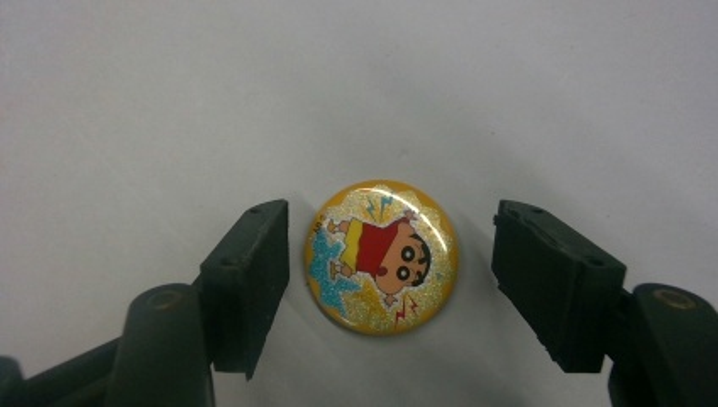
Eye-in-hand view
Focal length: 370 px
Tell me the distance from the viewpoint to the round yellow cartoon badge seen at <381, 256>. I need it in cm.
About 10.3 centimetres.

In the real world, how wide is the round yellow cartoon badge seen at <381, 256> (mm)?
Something like 43 millimetres.

